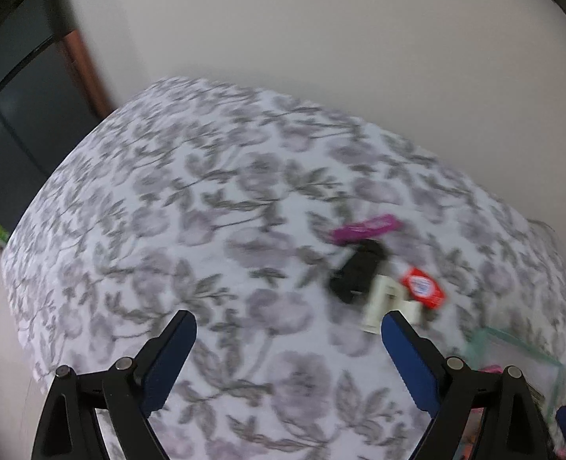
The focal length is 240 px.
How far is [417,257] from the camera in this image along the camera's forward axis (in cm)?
24.9

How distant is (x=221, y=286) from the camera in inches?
9.66

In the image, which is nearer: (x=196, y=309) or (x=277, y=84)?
(x=196, y=309)

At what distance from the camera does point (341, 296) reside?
0.214 meters

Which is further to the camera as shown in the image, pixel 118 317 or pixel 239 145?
pixel 239 145

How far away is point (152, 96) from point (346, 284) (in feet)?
2.025

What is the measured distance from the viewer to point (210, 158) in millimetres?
341

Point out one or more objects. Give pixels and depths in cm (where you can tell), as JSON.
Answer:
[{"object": "red-and-white box", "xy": [423, 287], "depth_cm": 21.5}, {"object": "magenta bar", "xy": [367, 228], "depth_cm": 26.1}, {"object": "dark cabinet", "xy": [16, 105]}, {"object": "cream block", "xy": [383, 301], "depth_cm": 20.3}]

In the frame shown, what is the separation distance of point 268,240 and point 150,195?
0.640ft

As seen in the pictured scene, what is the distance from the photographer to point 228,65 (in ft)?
1.487

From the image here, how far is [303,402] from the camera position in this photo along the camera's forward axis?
185 mm

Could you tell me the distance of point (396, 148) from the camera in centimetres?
33.5

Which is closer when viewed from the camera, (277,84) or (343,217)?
(343,217)

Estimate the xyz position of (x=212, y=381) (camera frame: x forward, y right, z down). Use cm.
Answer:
(19.7, -7.1, 14.7)

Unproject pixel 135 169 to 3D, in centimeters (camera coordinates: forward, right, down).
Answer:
(34.7, -24.8, -10.6)

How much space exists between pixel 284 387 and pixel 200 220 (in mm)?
213

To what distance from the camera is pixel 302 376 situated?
0.650ft

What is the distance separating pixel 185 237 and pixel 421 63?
1.358 feet
